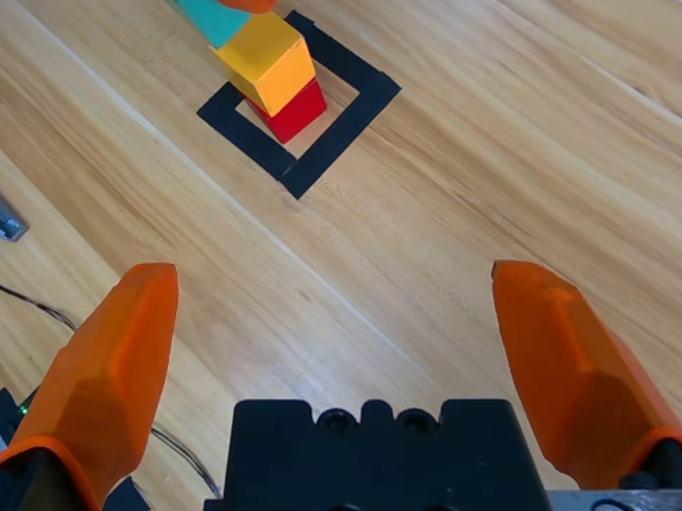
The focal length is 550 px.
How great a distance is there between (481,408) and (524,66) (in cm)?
32.4

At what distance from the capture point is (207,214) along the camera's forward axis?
0.36 metres

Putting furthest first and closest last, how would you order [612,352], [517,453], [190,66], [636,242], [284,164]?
[190,66], [284,164], [636,242], [612,352], [517,453]

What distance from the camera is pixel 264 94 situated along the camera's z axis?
0.30 meters

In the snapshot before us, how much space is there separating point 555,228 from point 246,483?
30.1 centimetres

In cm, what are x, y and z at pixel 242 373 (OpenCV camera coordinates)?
(-6.2, 7.4, 34.0)

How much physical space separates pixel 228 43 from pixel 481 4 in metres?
0.18

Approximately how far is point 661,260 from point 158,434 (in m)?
0.32

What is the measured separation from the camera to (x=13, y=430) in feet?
1.10

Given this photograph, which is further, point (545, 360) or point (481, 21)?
point (481, 21)

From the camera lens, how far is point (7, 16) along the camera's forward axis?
0.42 m

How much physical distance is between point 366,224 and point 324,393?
10.8 centimetres

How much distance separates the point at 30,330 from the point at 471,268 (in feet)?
0.97

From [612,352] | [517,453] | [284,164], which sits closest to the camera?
[517,453]

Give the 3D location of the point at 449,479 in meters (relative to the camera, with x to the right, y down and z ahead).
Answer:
(0.014, 0.030, 0.073)

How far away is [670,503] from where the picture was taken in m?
0.08

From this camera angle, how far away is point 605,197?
33.3 centimetres

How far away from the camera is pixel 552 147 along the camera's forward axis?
1.128ft

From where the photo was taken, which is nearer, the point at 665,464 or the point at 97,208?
the point at 665,464

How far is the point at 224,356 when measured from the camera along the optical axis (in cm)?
34.4

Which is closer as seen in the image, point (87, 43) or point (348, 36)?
point (348, 36)

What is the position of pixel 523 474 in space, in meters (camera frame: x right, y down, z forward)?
(0.024, 0.029, 0.074)

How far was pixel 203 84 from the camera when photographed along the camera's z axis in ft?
1.27
